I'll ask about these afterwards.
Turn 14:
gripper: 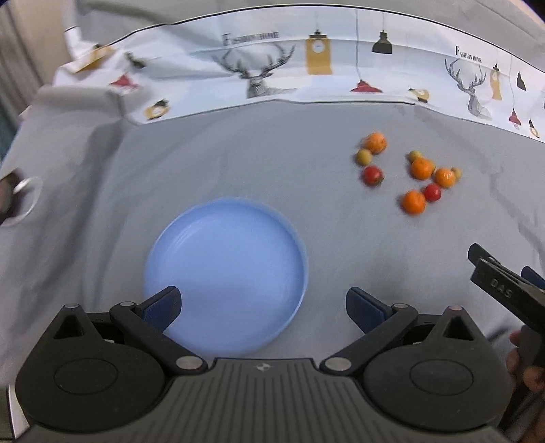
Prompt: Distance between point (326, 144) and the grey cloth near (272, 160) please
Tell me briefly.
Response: It's about 0.099 metres.

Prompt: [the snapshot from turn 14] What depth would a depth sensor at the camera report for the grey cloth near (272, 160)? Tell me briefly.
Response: Estimated at 0.396 metres.

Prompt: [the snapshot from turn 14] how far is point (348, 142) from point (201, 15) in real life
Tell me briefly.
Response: Somewhere around 0.413 metres.

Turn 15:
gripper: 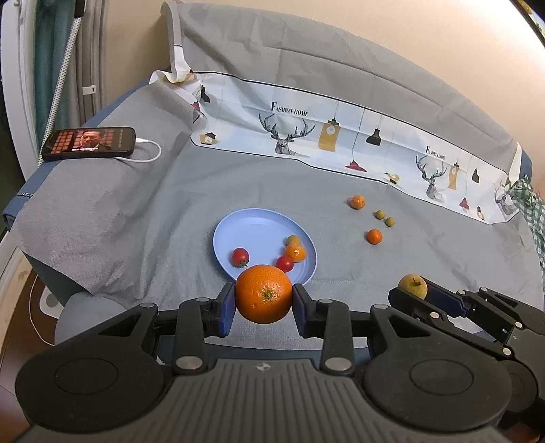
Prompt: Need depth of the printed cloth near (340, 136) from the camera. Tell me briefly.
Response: It's about 0.784 metres away.

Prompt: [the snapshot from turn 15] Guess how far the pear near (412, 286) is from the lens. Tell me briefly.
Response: About 0.171 metres.

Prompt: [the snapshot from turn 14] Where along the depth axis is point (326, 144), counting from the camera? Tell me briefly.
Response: Looks like 0.408 metres.

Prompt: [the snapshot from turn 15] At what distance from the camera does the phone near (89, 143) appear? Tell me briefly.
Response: The phone near (89, 143) sits about 0.304 metres away.

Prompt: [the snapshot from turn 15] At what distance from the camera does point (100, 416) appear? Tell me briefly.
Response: About 0.034 metres from the camera.

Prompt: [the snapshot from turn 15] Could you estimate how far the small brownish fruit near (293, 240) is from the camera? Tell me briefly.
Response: The small brownish fruit near (293, 240) sits about 0.484 metres away.

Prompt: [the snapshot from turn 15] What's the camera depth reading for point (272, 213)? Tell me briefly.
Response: The depth is 0.518 metres.

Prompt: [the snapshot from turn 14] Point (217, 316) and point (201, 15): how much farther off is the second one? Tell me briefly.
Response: Something like 0.107 metres.

